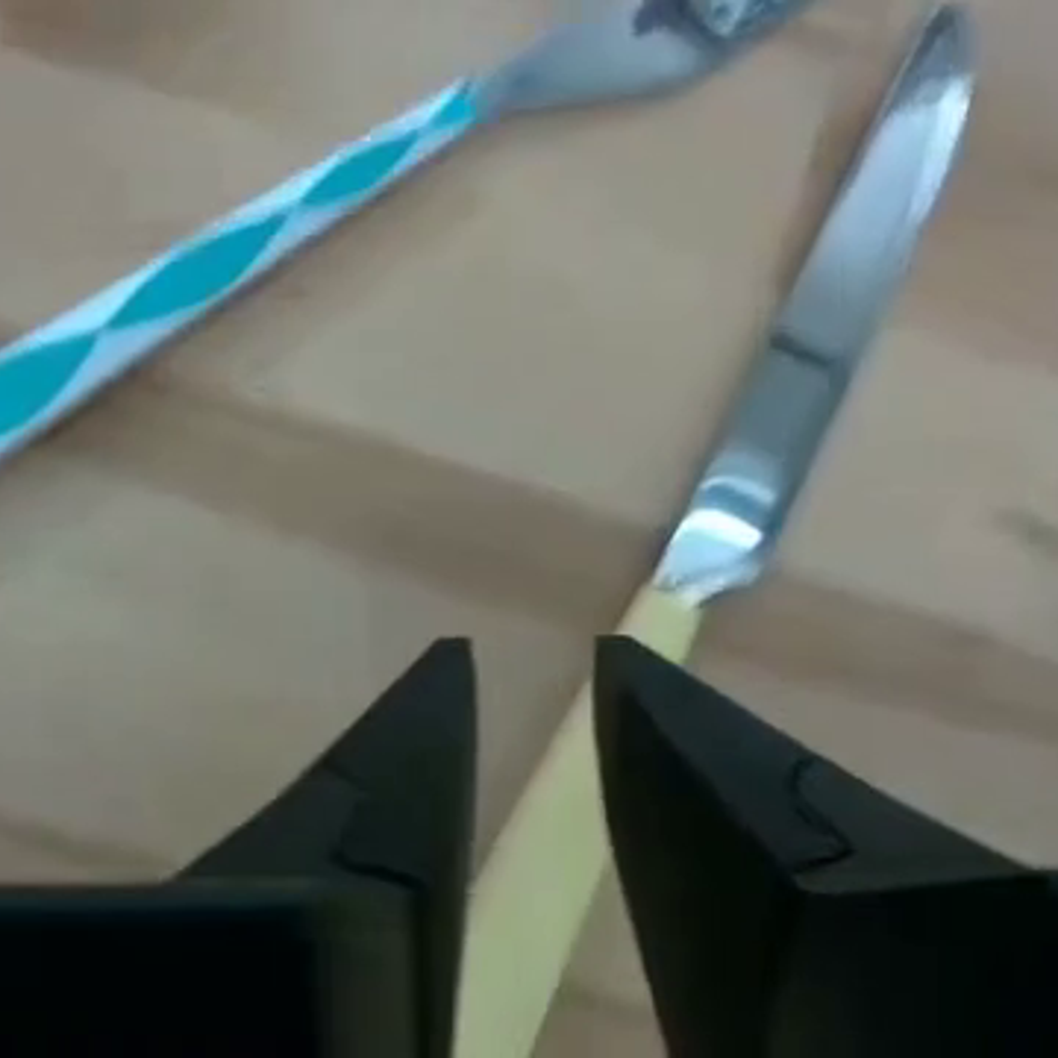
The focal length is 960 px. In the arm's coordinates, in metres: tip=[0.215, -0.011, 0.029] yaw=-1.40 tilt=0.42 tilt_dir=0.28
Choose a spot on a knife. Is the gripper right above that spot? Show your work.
Knife: at (815, 383)
Where the gripper would land: (539, 654)
Offset right in the image ≈ 0.045 m
Offset up in the image ≈ 0.043 m
Image right, in the arm's axes = (cos(yaw), sin(yaw)) = (cos(-1.40), sin(-1.40)) = (0.170, -0.985)
Image up, in the arm's axes = (-sin(yaw), cos(yaw)) = (0.985, 0.170)
Move = offset right × image right + offset up × image up = 0.045 × (0.170, -0.985) + 0.043 × (0.985, 0.170) = (0.050, -0.037) m
Target = tip + move = (0.215, -0.011) + (0.050, -0.037) = (0.265, -0.048) m
Distance to move = √(0.050² + (-0.037)²) = 0.062 m
Lined up (within 0.02 m)? 0.062 ≥ 0.02, so no
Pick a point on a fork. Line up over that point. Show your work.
Fork: at (139, 310)
Where the gripper would land: (539, 654)
Offset right in the image ≈ -0.061 m
Offset up in the image ≈ 0.053 m
Image right, in the arm's axes = (cos(yaw), sin(yaw)) = (cos(-1.40), sin(-1.40)) = (0.170, -0.985)
Image up, in the arm's axes = (-sin(yaw), cos(yaw)) = (0.985, 0.170)
Move = offset right × image right + offset up × image up = -0.061 × (0.170, -0.985) + 0.053 × (0.985, 0.170) = (0.042, 0.069) m
Target = tip + move = (0.215, -0.011) + (0.042, 0.069) = (0.257, 0.058) m
Distance to move = √(0.042² + 0.069²) = 0.081 m
Lined up before the move (within 0.02 m)? 0.081 ≥ 0.02, so no
